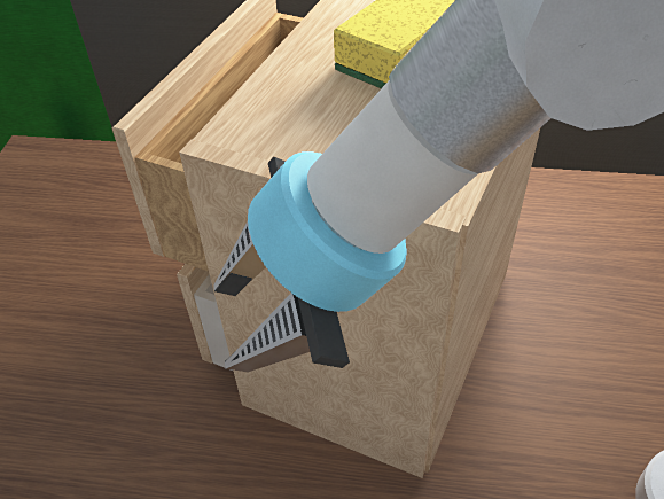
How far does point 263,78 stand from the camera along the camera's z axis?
1.785 feet

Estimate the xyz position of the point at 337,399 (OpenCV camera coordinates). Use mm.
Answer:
(5, 137, 633)

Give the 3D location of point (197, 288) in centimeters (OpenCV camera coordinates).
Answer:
(-12.9, 3.8, 67.0)

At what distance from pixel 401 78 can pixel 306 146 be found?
0.238 m

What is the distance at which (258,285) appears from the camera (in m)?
0.558

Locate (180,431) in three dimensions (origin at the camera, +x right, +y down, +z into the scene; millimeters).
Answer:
(-156, 188, 712)

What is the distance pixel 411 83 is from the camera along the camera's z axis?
0.247 meters

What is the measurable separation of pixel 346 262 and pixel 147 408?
20.59 inches

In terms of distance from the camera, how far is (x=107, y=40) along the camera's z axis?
1282 millimetres

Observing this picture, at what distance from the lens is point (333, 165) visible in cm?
27.5

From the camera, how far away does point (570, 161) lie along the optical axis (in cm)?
133.6

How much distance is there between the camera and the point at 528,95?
232 millimetres

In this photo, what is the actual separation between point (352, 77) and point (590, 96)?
339mm

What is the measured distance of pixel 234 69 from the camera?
64.3 centimetres

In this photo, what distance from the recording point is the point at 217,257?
556mm

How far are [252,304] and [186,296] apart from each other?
11.5cm
